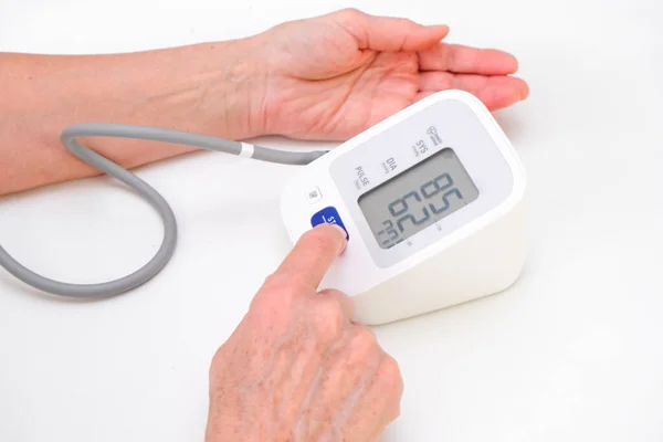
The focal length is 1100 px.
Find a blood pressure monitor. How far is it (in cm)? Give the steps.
Location: (418, 210)
Edges: (294, 241), (522, 168)
Apparent size = √((522 - 294)² + (241 - 168)²) = 239 px
Physical size ≈ 13.0 cm
Depth = focal length × physical size / apparent size = 1100 × 13.0 / 239 = 59.8 cm
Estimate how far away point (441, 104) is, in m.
0.607
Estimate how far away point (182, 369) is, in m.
0.612
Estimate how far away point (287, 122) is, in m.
0.692
